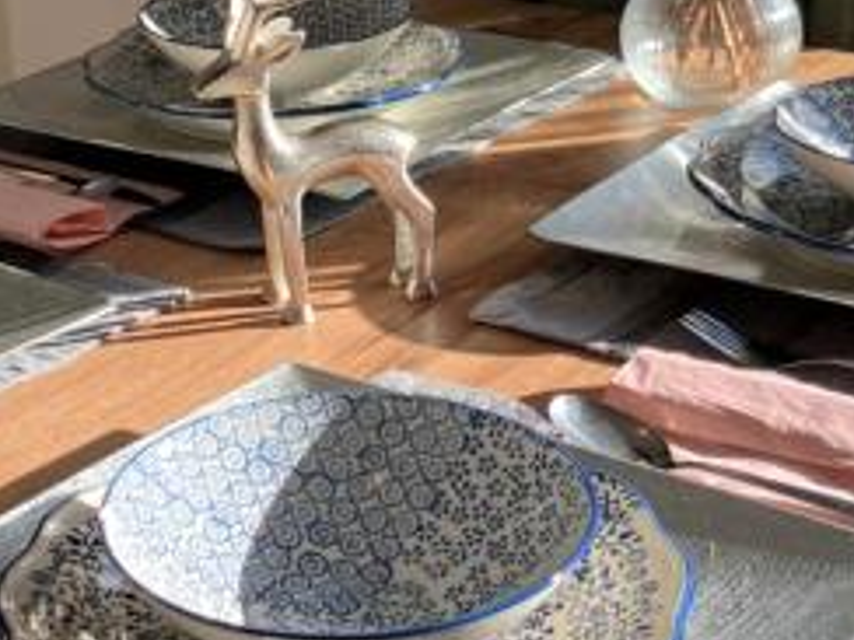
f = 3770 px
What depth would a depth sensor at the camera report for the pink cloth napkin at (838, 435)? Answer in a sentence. Judging by eye, the pink cloth napkin at (838, 435) is 5.2 feet from the camera.
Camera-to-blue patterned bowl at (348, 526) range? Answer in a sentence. From the lens, the blue patterned bowl at (348, 526) is about 4.8 feet away.
